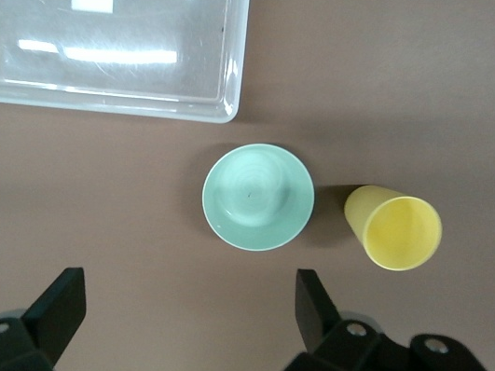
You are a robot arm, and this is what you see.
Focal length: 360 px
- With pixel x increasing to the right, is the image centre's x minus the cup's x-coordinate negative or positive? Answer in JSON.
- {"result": "negative"}
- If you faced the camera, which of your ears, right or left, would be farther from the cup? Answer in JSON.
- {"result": "right"}
